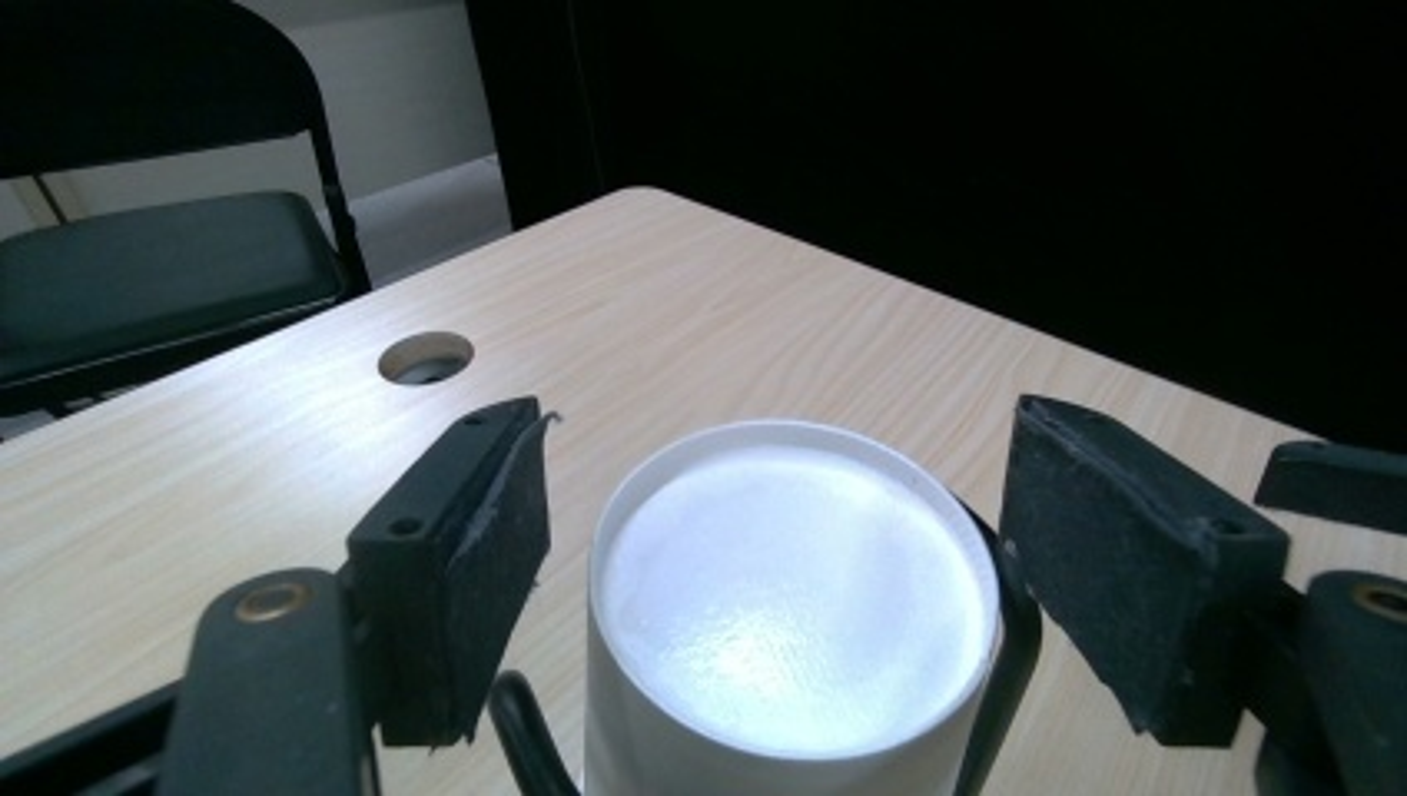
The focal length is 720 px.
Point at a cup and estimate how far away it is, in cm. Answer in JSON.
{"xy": [794, 628], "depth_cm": 10.0}
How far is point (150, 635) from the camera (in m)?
0.256
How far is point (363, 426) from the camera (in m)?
0.346
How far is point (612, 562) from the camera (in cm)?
10.9
